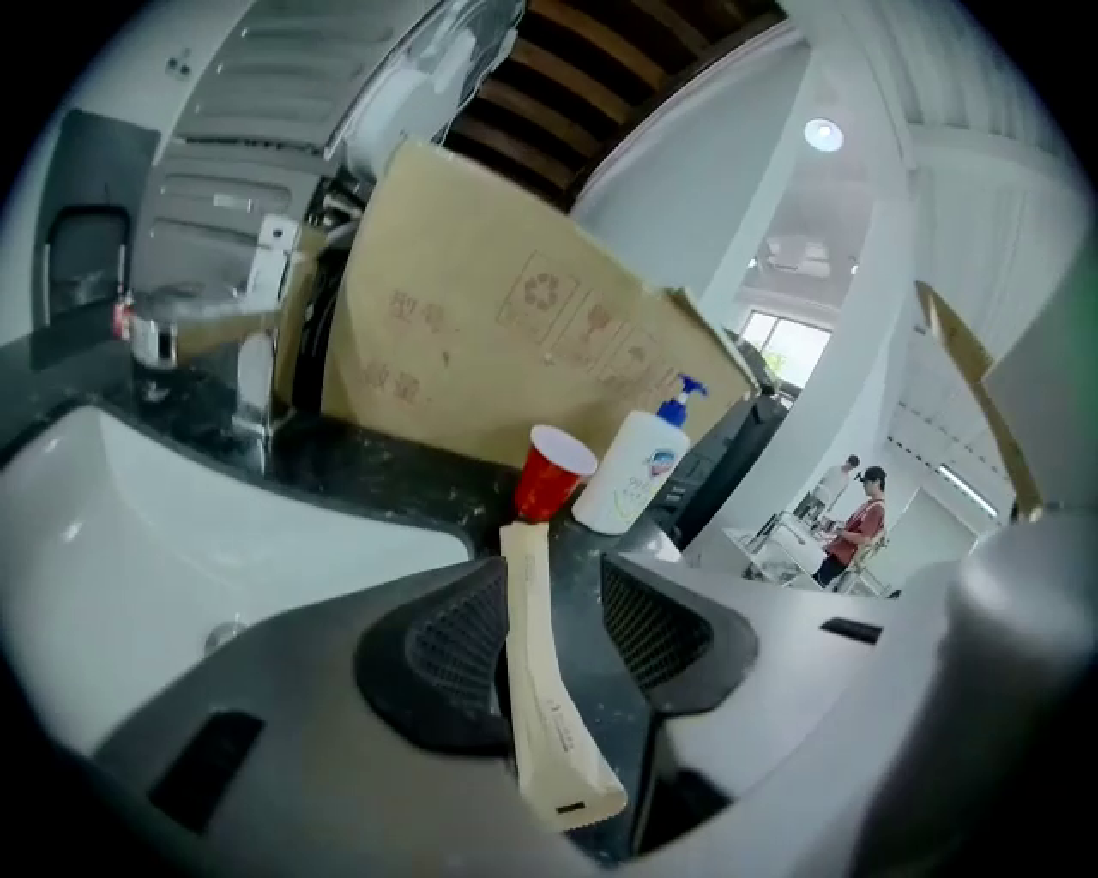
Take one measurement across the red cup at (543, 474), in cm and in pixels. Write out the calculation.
Actual size ≈ 5.5 cm
Edges: (522, 469), (577, 484)
Size in the image = √((577 - 522)² + (484 - 469)²) = 57 px
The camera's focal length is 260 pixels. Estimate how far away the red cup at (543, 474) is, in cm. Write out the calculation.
Depth = focal length × actual size / size in the image = 260 × 5.5 / 57 = 25.1 cm
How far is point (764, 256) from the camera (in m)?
2.716
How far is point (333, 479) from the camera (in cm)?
18.4
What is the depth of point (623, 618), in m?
0.080
